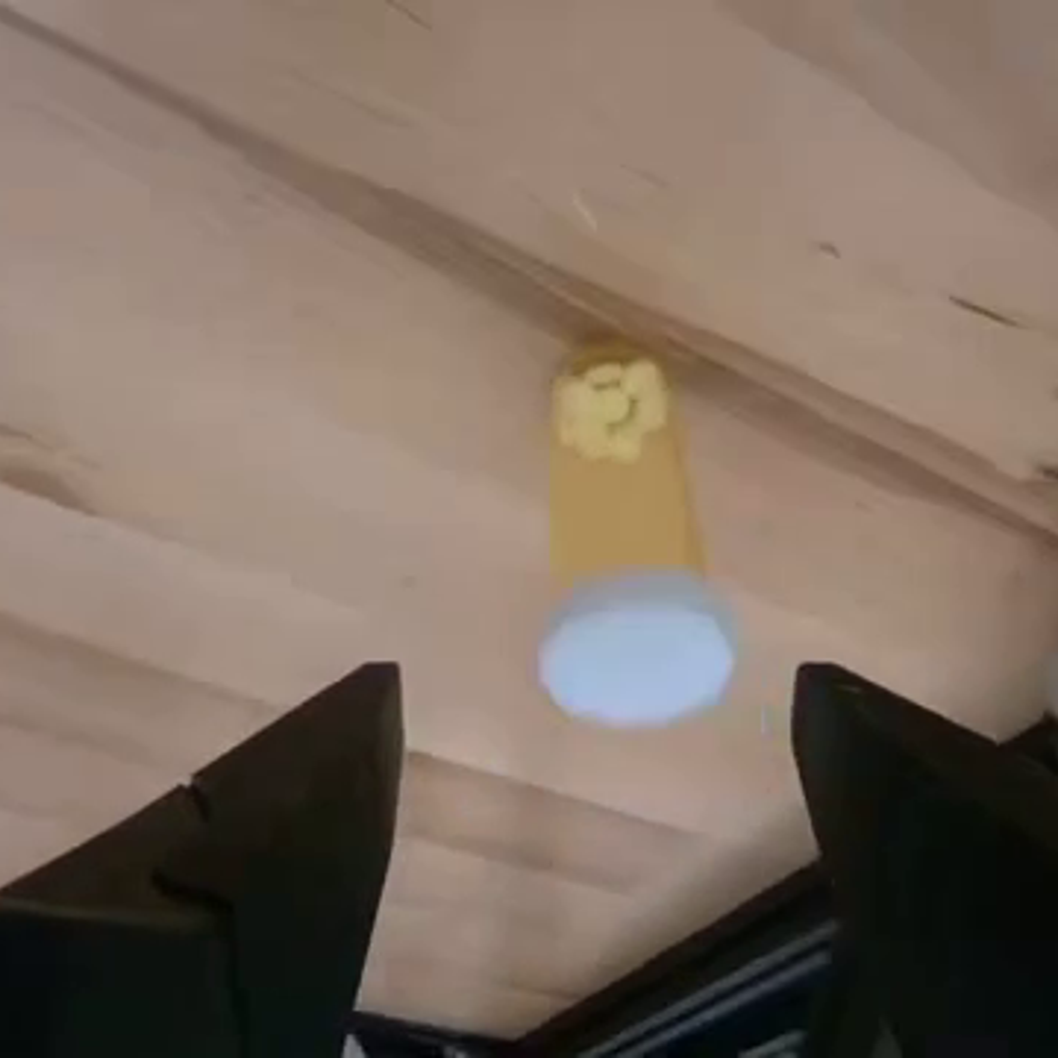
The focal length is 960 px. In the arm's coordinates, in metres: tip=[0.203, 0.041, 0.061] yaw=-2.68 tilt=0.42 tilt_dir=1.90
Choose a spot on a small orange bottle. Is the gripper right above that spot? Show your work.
Small orange bottle: at (621, 559)
Where the gripper would land: (606, 586)
Offset right in the picture ≈ 0.002 m
Offset up in the picture ≈ -0.002 m
Picture right, in the arm's axes = (cos(yaw), sin(yaw)) = (cos(-2.68), sin(-2.68)) = (-0.895, -0.445)
Picture up, in the arm's axes = (-sin(yaw), cos(yaw)) = (0.445, -0.895)
Move = offset right × picture right + offset up × picture up = 0.002 × (-0.895, -0.445) + (-0.002) × (0.445, -0.895) = (-0.003, 0.001) m
Goal = tip + move = (0.203, 0.041) + (-0.003, 0.001) = (0.200, 0.042) m
Distance to move = √((-0.003)² + 0.001²) = 0.003 m
Lined up (within 0.02 m)? 0.003 < 0.02, so yes
